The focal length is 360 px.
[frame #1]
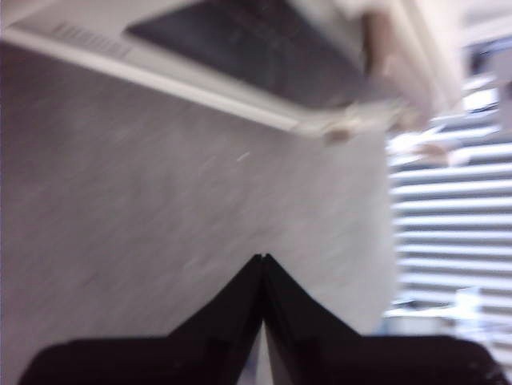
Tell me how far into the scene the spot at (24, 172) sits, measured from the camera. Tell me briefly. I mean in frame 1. Looks like 8.2 inches.
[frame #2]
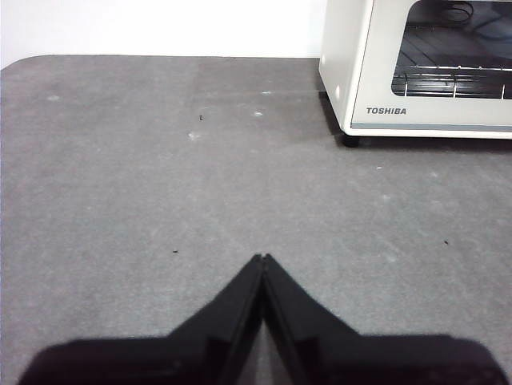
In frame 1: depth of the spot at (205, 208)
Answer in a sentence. It's 13.2 inches away.
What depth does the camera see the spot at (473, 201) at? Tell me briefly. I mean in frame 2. Approximately 13.5 inches.
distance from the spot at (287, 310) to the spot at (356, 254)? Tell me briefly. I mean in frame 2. Close to 8.0 inches.
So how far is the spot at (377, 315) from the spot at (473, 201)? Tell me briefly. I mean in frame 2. Looks like 6.9 inches.
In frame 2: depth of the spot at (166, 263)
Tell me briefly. About 10.5 inches.
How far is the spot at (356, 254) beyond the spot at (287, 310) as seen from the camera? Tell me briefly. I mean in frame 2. by 7.6 inches
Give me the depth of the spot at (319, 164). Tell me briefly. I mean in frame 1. About 22.4 inches.
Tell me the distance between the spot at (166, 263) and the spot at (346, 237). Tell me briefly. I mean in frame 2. 5.6 inches
